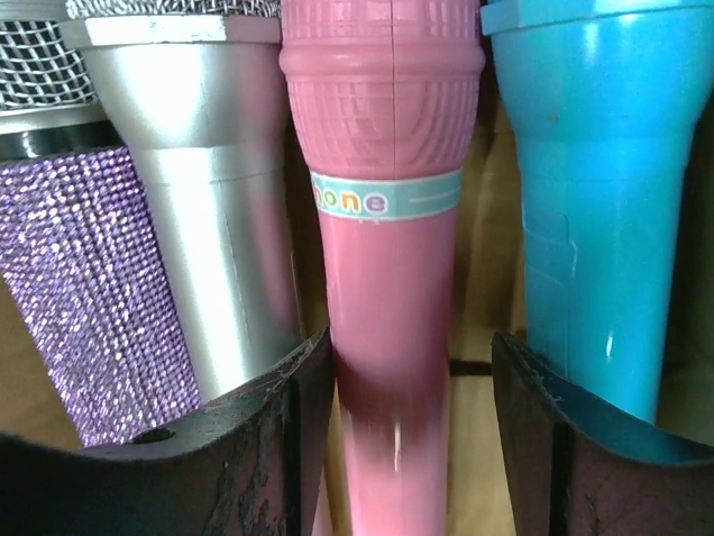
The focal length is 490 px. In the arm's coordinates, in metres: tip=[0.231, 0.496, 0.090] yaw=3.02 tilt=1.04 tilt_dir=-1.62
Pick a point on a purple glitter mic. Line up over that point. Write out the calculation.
Purple glitter mic: at (49, 179)
Going straight down, the gripper lands at: (413, 336)
Error right in the picture ≈ -0.082 m
Error up in the picture ≈ 0.036 m
Picture right, in the arm's axes = (cos(yaw), sin(yaw)) = (cos(3.02), sin(3.02)) = (-0.993, 0.121)
Picture up, in the arm's axes = (-sin(yaw), cos(yaw)) = (-0.121, -0.993)
Move = error right × picture right + error up × picture up = -0.082 × (-0.993, 0.121) + 0.036 × (-0.121, -0.993) = (0.077, -0.046) m
Target = tip + move = (0.231, 0.496) + (0.077, -0.046) = (0.308, 0.450) m
Distance to move = √(0.077² + (-0.046)²) = 0.090 m
Already lined up (within 0.02 m)? 0.090 ≥ 0.02, so no
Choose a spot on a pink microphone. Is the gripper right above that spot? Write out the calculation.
Pink microphone: at (381, 55)
Going straight down, the gripper lands at: (413, 336)
Error right in the picture ≈ 0.004 m
Error up in the picture ≈ 0.050 m
Picture right, in the arm's axes = (cos(yaw), sin(yaw)) = (cos(3.02), sin(3.02)) = (-0.993, 0.121)
Picture up, in the arm's axes = (-sin(yaw), cos(yaw)) = (-0.121, -0.993)
Move = error right × picture right + error up × picture up = 0.004 × (-0.993, 0.121) + 0.050 × (-0.121, -0.993) = (-0.010, -0.049) m
Target = tip + move = (0.231, 0.496) + (-0.010, -0.049) = (0.221, 0.447) m
Distance to move = √((-0.010)² + (-0.049)²) = 0.050 m
Lined up (within 0.02 m)? 0.050 ≥ 0.02, so no
